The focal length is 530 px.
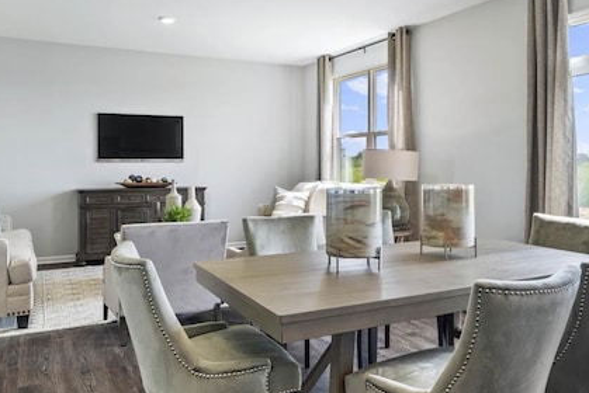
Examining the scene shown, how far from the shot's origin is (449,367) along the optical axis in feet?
4.75

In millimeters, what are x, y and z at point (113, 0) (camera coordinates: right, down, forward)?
(-1617, -1756, 4753)

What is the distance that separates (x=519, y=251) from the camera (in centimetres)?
253

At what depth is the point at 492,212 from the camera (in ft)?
15.0

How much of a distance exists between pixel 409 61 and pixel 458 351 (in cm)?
451

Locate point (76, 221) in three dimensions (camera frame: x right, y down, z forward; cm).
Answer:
(-266, 30, 664)

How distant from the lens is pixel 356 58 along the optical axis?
6.62m

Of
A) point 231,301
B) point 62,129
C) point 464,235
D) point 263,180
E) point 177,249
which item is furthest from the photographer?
point 263,180

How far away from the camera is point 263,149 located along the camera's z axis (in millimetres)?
7712

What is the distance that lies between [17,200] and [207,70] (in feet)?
9.37

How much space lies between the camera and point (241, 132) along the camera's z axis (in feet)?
24.8

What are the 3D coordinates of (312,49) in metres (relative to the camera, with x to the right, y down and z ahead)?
(0.24, -1.87, 6.66)

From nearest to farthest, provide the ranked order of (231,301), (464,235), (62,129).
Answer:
(231,301) → (464,235) → (62,129)

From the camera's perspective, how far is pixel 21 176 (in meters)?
6.36

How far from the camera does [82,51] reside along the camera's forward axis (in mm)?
6577

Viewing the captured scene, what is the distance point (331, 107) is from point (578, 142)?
3650 millimetres

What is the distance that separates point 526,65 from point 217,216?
4.66m

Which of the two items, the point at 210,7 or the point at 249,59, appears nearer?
the point at 210,7

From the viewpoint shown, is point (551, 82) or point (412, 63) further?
point (412, 63)

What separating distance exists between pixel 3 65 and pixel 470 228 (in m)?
5.93

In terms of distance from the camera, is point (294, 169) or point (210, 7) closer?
point (210, 7)

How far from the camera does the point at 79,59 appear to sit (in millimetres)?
6567

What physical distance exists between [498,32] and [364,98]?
2.42 m
